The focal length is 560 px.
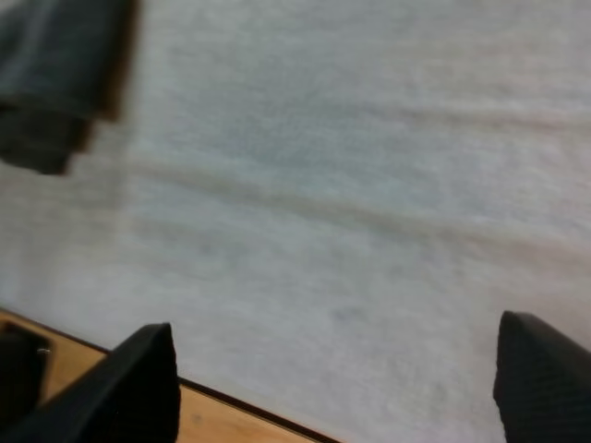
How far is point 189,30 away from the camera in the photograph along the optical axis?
37.2 cm

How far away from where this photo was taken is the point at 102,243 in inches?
16.45

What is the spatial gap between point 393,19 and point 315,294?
0.154m

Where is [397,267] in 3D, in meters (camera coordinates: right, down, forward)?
(0.050, 0.019, 0.293)

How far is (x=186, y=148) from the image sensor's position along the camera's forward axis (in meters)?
0.373

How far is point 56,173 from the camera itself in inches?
17.72

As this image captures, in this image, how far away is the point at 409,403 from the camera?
28.7 cm

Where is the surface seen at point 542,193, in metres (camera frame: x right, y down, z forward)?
(0.109, -0.017, 0.258)

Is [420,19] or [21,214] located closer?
[420,19]

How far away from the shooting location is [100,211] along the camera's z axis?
0.420 m

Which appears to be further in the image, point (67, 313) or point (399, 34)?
point (67, 313)

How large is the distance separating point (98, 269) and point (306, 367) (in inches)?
7.43

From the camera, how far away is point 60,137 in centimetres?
44.3

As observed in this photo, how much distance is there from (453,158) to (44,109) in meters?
0.319

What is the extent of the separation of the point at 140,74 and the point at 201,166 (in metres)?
0.091

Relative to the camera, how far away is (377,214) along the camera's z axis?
11.81 inches

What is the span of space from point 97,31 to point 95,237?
15.3 centimetres

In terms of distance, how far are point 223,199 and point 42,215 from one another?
18.7 centimetres

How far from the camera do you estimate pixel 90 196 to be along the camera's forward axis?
426 mm

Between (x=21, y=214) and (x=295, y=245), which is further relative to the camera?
(x=21, y=214)

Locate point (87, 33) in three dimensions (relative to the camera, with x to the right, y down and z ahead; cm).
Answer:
(-16.1, -14.7, 42.5)
